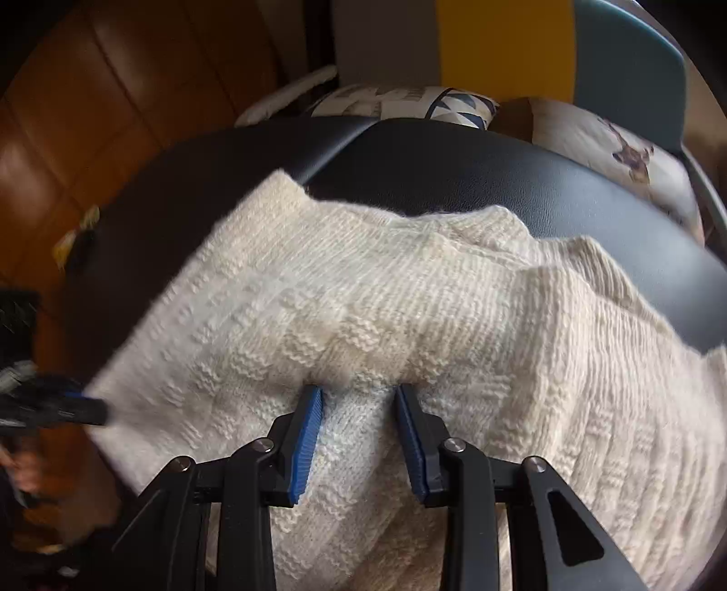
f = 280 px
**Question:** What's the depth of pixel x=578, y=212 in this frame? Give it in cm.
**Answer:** 18.1

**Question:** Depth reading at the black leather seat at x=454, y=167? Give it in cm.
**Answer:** 23.5

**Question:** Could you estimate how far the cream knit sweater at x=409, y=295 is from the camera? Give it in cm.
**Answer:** 13.2

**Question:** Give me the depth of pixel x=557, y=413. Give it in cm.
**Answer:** 8.5

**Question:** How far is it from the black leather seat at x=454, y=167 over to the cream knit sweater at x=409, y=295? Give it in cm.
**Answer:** 18.3

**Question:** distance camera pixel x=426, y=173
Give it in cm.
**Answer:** 23.8

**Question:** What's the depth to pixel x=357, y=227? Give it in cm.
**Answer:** 17.7

